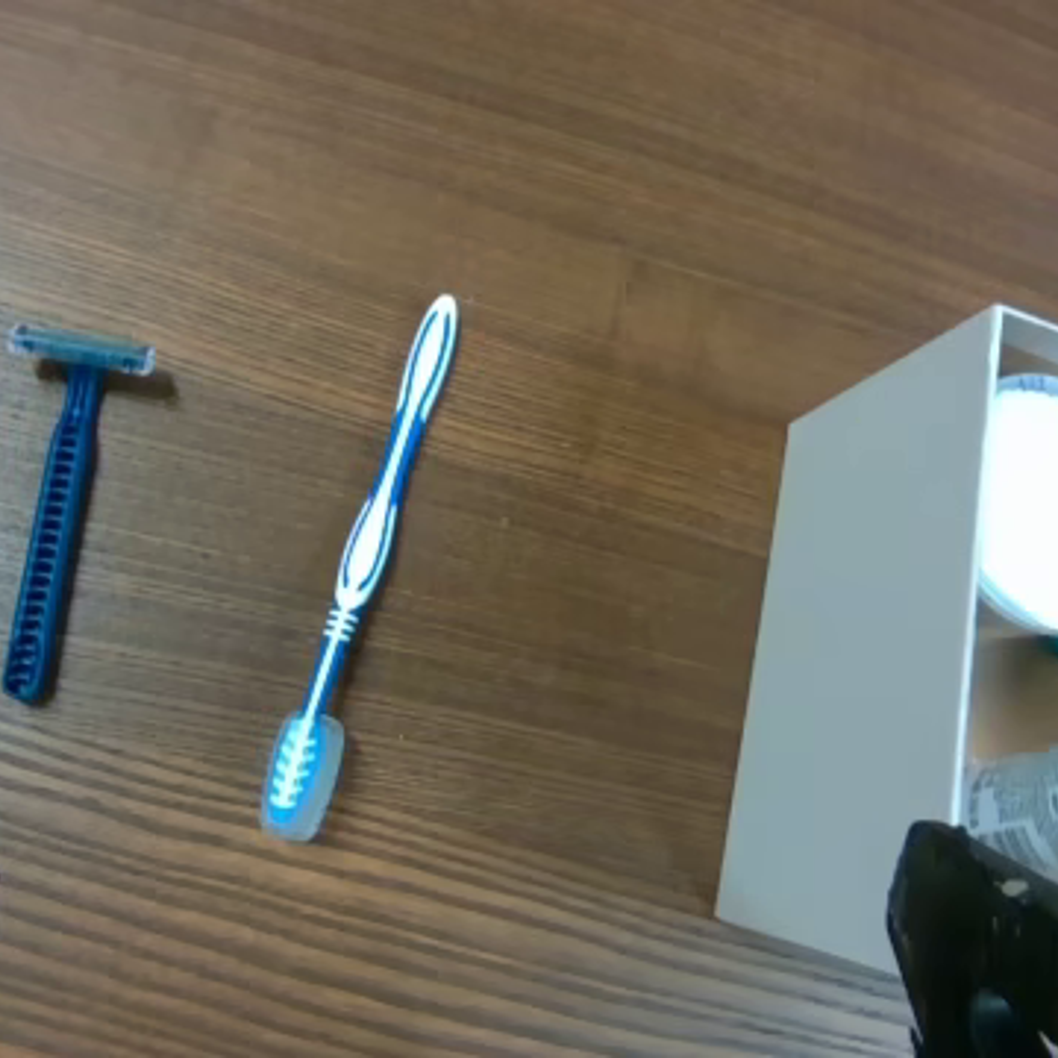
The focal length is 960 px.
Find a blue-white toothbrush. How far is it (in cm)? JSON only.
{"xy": [304, 765], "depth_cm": 27.5}
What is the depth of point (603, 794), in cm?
31.4
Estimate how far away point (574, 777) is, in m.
0.314
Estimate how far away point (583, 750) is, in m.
0.316
